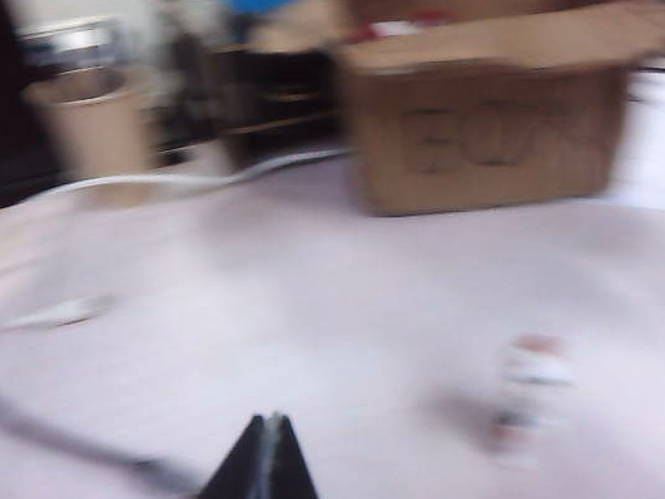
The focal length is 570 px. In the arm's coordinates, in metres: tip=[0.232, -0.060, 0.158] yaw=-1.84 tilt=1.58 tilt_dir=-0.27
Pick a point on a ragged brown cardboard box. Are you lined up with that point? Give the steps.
Ragged brown cardboard box: pixel (491, 108)
Going straight down, the gripper lands: below the picture
Offset right in the picture ≈ 0.109 m
Offset up in the picture ≈ 0.287 m
Picture right, in the arm's axes = (cos(yaw), sin(yaw)) = (cos(-1.84), sin(-1.84)) = (-0.266, -0.964)
Picture up, in the arm's axes = (-sin(yaw), cos(yaw)) = (0.964, -0.266)
Move = offset right · picture right + offset up · picture up = 0.109 · (-0.266, -0.964) + 0.287 · (0.964, -0.266) = (0.248, -0.181) m
Goal = tip + move = (0.232, -0.060) + (0.248, -0.181) = (0.480, -0.241) m
Length of the move = √(0.248² + (-0.181)²) = 0.307 m
Lined up (within 0.02 m)? 0.307 ≥ 0.02, so no
